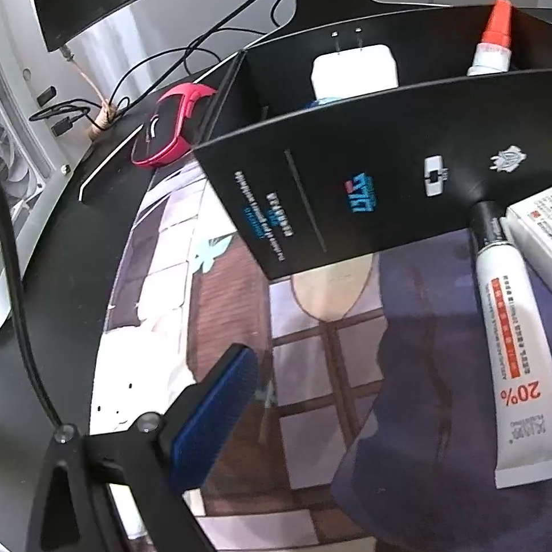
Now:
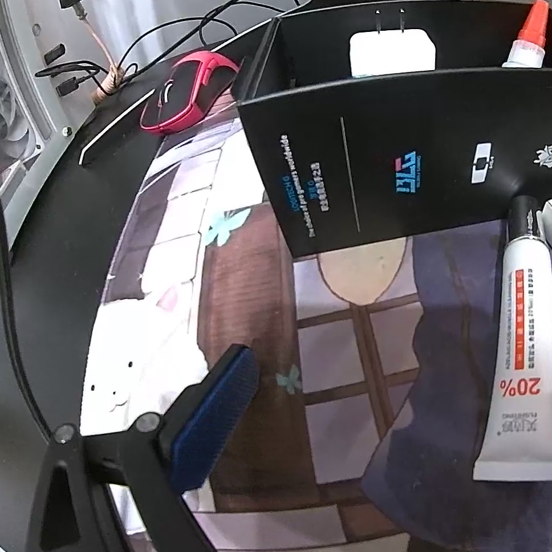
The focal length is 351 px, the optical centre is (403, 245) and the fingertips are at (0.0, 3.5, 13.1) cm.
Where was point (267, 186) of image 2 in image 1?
[234, 218]
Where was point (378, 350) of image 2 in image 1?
[345, 364]
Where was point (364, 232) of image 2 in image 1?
[330, 252]
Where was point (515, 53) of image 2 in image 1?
[479, 57]
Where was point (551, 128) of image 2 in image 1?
[508, 132]
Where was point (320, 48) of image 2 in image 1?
[285, 75]
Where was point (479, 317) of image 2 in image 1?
[442, 327]
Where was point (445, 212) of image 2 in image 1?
[407, 226]
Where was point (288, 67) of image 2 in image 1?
[256, 97]
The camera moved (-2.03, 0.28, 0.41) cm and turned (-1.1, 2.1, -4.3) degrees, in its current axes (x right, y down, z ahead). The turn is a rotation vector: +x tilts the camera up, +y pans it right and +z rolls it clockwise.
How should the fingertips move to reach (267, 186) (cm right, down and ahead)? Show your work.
In image 1: (234, 218)
Lens distortion: too large to triangulate
Depth by eye ~ 11.1 cm
Right of the camera ~ -4.6 cm
Down from the camera ~ -2.0 cm
Offset = (right, down, depth) - fingertips = (-4.6, -2.0, 11.1) - (0.0, 3.5, 13.1) = (-4.6, -5.5, -2.0) cm
If I closed now, would that point be between the fingertips? no
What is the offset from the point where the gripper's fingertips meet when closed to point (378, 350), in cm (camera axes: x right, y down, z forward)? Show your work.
In image 1: (345, 364)
Lens distortion: small
With the camera's turn undone = (345, 364) rotated by (1.1, -2.1, 4.3) degrees = (324, 352)
Disparity in x = 324 - 378 = -54 px
Pixels from centre = 324 - 403 = -79 px
Depth = (focal length * move right - pixels from centre * move ahead) / disparity = (351 * (-2.03) - (-79) * 0.41) / (-54) = (-712.53 - (-32.39)) / (-54) = -680.14 / (-54) = 12.6 cm
Right of the camera = (x - centre x) * depth / focal length = (378 - 403) * 12.6 / 351 = -0.9 cm
Down from the camera = (y - centre y) * depth / focal length = (350 - 245) * 12.6 / 351 = 3.8 cm
Offset = (right, down, depth) - fingertips = (-0.9, 3.8, 12.6) - (0.0, 3.5, 13.1) = (-0.9, 0.3, -0.5) cm
If I closed now, would that point be between the fingertips? yes
